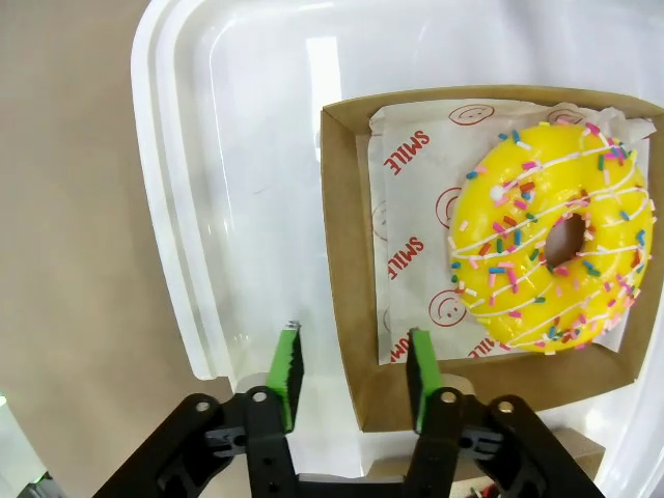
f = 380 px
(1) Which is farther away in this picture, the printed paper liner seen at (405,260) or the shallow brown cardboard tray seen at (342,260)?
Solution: The printed paper liner sits farther back.
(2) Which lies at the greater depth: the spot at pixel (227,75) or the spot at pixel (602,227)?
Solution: Probably the spot at pixel (227,75).
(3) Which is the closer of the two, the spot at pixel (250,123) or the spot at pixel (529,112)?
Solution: The spot at pixel (529,112) is nearer.
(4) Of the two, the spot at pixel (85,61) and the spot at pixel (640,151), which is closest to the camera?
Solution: The spot at pixel (640,151), I think.
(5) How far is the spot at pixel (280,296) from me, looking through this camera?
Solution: The camera is 17.5 centimeters from the spot at pixel (280,296).
